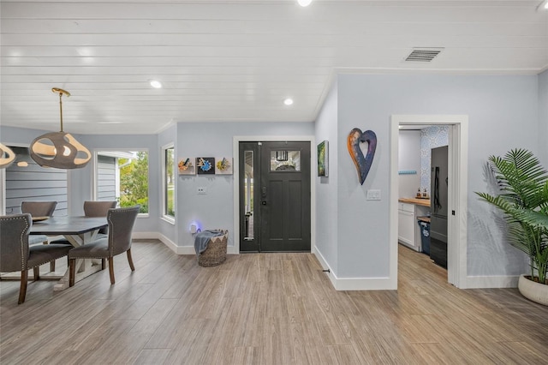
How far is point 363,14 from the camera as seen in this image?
1.95m

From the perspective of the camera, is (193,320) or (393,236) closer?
(193,320)

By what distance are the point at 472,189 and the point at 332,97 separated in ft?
6.48

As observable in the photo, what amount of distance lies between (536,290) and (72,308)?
4.74 meters

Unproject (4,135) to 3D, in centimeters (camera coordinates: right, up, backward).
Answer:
(-495, 86, -439)

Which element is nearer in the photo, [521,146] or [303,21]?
[303,21]

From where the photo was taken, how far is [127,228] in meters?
3.21

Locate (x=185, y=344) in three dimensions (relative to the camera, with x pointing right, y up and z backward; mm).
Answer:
(-701, -1277, -1887)

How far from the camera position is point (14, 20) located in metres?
1.96

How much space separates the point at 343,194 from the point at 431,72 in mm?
1745

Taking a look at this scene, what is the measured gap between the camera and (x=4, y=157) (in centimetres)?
290

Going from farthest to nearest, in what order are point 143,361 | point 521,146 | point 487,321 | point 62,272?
point 62,272 → point 521,146 → point 487,321 → point 143,361

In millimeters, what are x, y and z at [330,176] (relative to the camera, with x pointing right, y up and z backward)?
(737, 83, -3088)

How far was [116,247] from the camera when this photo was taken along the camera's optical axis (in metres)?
3.09

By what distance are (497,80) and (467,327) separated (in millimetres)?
2747

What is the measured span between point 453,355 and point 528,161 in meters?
2.26

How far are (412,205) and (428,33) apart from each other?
3.03m

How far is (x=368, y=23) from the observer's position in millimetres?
2023

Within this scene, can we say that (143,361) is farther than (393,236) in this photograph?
No

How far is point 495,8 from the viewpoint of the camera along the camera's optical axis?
1.88m

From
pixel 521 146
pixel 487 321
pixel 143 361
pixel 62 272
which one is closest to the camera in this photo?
pixel 143 361

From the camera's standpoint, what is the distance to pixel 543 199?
236 centimetres

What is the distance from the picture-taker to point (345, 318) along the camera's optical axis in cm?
221
